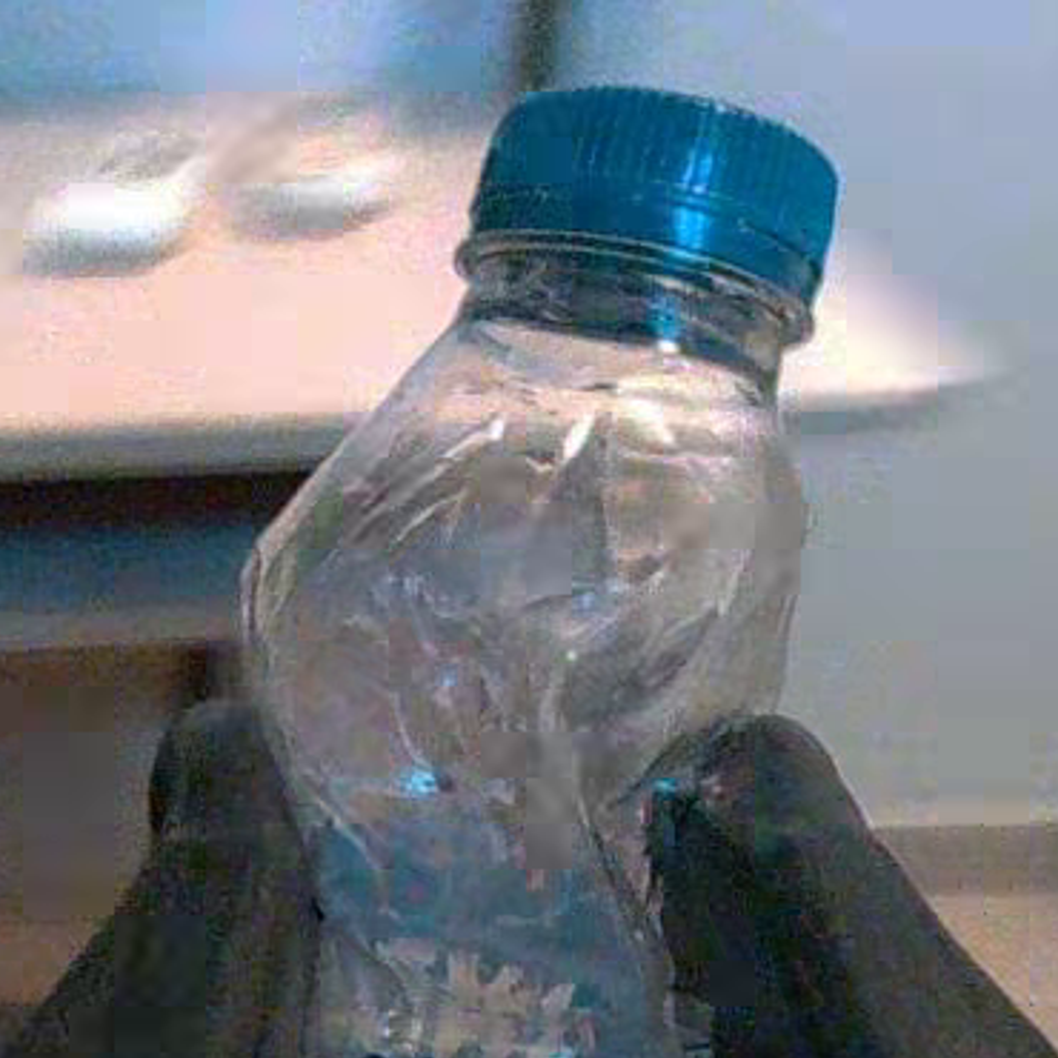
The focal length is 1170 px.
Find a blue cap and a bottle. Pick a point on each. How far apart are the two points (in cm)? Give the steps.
Blue cap: at (684, 178), depth ≈ 7.5 cm
Bottle: at (524, 587), depth ≈ 8.2 cm
Difference in the image plane ≈ 2.8 cm
Depth difference = 8.2 − 7.5 = 0.7 cm
Distance = √(difference in the image plane² + depth difference²) = √(2.8² + 0.7²) = 2.9 cm
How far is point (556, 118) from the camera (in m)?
0.078
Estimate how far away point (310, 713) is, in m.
0.088
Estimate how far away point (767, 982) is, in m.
0.073
